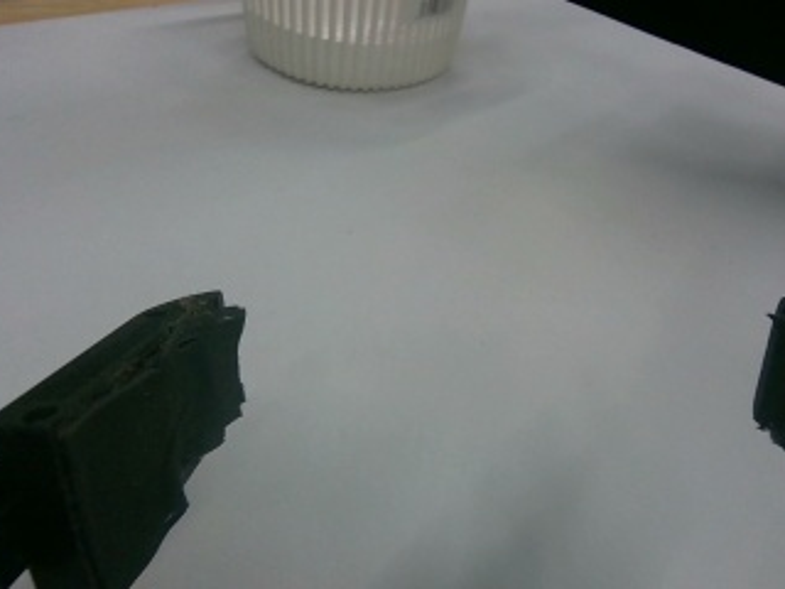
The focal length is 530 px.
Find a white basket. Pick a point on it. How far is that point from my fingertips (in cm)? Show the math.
Where the fingertips would meet: at (489, 330), depth ≈ 11.4 cm
White basket: at (342, 42), depth ≈ 31.2 cm
Ahead = object depth − fingertip depth = 31.2 − 11.4 = 19.8 cm
Right of the fingertips ≈ -7.0 cm
Down from the fingertips ≈ -15.6 cm
Straight-line distance = √(ahead² + right² + down²) = √(19.8² + (-7.0)² + (-15.6)²) = 26.2 cm
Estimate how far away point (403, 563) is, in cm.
14.3
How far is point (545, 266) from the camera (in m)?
0.25
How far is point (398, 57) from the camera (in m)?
0.33
